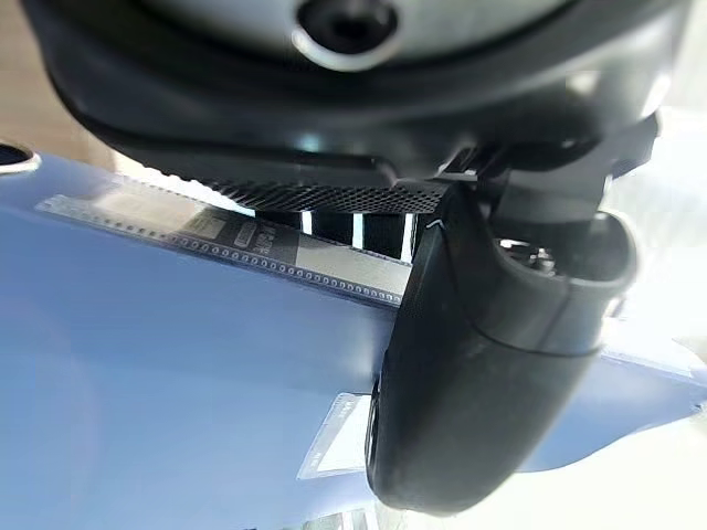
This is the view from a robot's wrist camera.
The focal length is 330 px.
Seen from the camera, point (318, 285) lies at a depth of 8.5cm.
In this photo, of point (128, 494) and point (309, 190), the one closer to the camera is point (309, 190).
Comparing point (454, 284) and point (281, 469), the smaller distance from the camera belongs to point (454, 284).
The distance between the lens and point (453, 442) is 7.4cm.
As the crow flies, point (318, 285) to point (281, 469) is 11.5cm.
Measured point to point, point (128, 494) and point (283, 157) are 17.1cm apart.
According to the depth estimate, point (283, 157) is 6.1cm from the camera.
